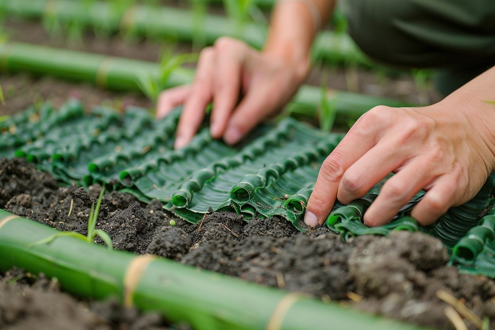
How far back from the lens is the blade of grass at (55, 236)? Roughly is fine.
Answer:
About 0.57 metres.
Pixel (422, 178) further away than pixel (130, 135)? Answer yes or no.
Answer:
No.
If I'm looking through this camera, how far away is pixel (8, 124)? Roughly is fine.
Answer:
About 0.85 metres.
how far away is pixel (479, 33) from the camera in this shot
Roughly is fine.
Answer:
About 0.78 metres.
